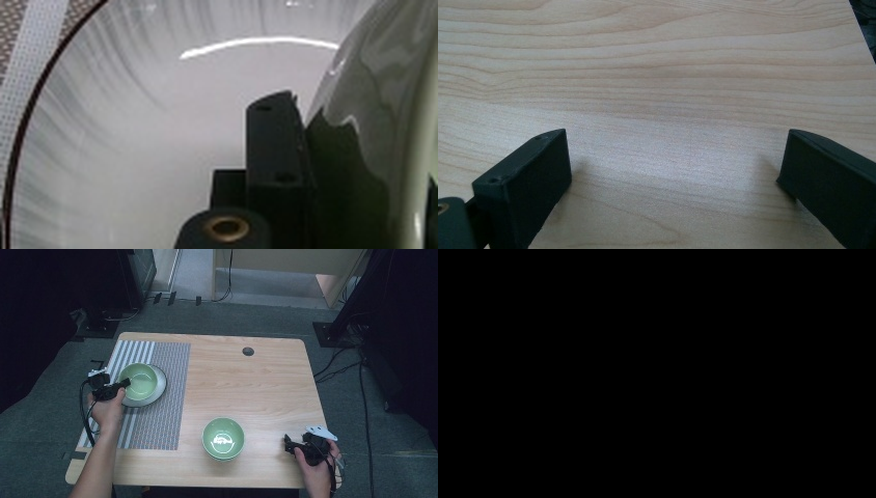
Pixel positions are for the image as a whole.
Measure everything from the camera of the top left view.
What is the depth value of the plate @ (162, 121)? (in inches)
6.1 in
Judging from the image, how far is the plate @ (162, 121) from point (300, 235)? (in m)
0.082 m
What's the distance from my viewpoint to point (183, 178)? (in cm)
15.1 cm
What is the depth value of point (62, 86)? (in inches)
5.2 in
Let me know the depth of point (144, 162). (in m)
0.148 m
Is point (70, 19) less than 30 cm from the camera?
Yep
